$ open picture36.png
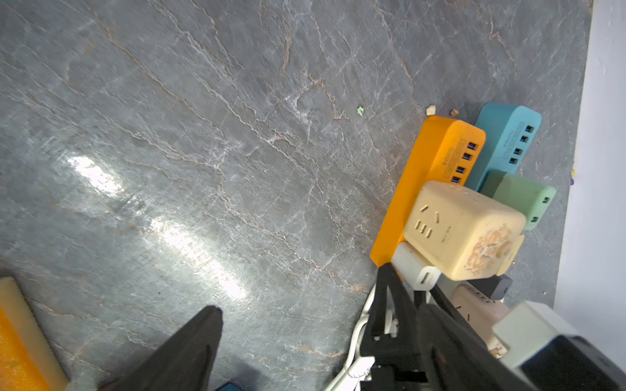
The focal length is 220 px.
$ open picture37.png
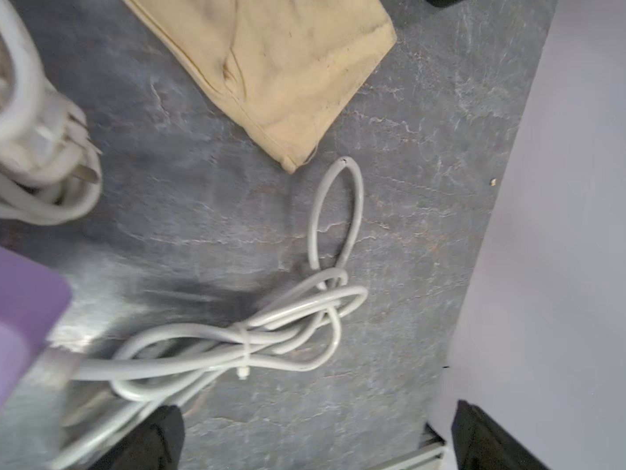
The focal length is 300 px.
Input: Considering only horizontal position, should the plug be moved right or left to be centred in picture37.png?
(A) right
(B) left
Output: (A) right
